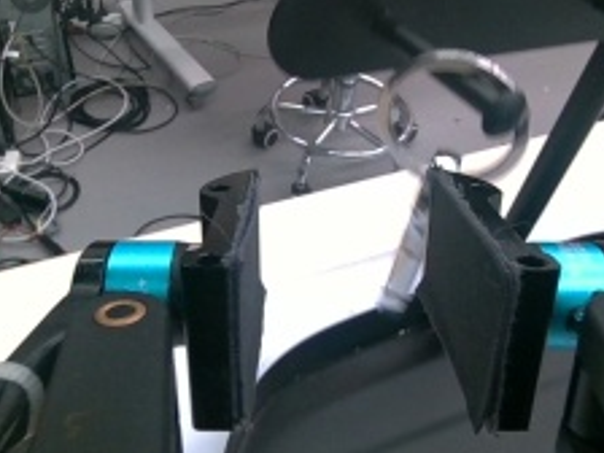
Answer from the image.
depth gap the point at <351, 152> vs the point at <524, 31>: 123.0 cm
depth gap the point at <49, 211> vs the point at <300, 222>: 83.8 cm
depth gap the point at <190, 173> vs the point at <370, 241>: 97.3 cm
